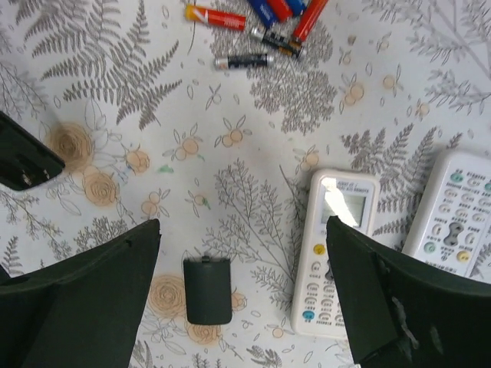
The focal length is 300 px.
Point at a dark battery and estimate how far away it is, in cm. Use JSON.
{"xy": [287, 46], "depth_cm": 21.2}
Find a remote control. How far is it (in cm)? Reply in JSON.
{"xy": [347, 195], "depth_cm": 21.3}
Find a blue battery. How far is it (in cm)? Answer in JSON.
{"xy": [259, 11], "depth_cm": 21.0}
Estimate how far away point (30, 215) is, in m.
0.249
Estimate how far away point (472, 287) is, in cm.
6.8
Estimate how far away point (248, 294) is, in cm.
25.2
